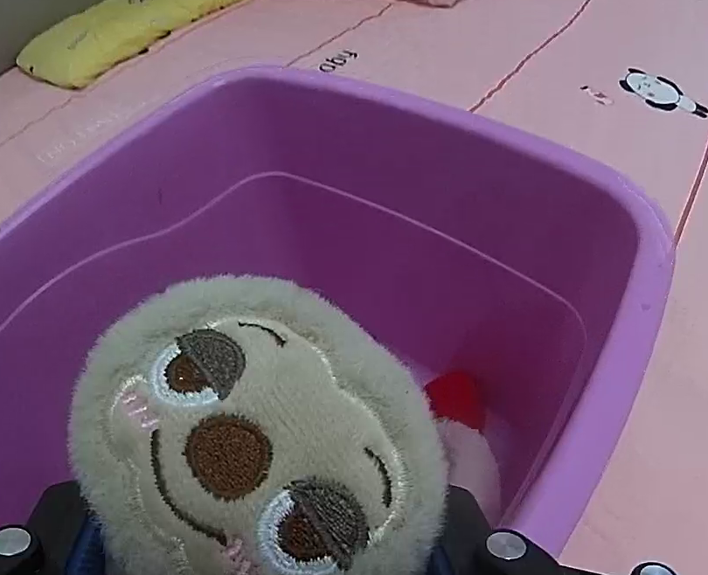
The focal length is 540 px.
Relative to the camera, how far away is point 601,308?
0.678 ft

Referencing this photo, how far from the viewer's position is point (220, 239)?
32.2 centimetres

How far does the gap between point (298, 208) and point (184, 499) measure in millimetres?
264

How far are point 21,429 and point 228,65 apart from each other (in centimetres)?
58.8

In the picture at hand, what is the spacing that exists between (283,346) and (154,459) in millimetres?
29

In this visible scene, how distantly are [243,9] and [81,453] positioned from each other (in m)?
0.914

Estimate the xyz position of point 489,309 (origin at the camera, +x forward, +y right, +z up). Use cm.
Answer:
(27.8, 7.2, -1.1)

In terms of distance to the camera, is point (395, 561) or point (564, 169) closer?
point (395, 561)

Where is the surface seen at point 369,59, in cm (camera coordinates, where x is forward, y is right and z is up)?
(65.6, 2.8, 29.4)

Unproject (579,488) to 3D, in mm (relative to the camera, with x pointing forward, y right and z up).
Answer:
(122, 59, -49)

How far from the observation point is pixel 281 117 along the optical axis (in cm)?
28.8

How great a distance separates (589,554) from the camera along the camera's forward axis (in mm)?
269

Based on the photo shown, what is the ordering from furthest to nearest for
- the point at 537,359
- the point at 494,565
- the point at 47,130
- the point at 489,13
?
1. the point at 489,13
2. the point at 47,130
3. the point at 537,359
4. the point at 494,565

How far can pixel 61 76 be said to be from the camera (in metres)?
0.706

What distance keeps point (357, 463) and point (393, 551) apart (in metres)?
0.016

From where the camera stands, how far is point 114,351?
0.089m

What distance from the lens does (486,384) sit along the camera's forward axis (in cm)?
31.4

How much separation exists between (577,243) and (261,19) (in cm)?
74.0

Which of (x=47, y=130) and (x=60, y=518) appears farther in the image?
(x=47, y=130)

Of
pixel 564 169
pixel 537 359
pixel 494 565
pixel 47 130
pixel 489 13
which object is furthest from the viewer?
pixel 489 13

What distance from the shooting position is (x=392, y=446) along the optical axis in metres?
0.087

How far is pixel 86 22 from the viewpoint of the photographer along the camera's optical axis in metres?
0.776

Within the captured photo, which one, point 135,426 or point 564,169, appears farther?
point 564,169
